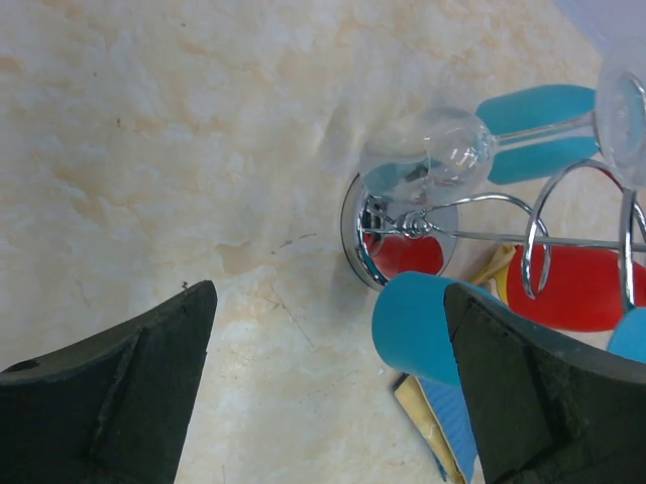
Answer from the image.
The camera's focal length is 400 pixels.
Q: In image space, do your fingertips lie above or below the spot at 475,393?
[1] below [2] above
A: [2]
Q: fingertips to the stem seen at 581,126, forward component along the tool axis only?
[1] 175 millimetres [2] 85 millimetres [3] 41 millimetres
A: [2]
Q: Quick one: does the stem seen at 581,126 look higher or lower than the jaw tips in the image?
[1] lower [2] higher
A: [2]
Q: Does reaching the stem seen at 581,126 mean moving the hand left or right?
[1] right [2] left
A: [1]
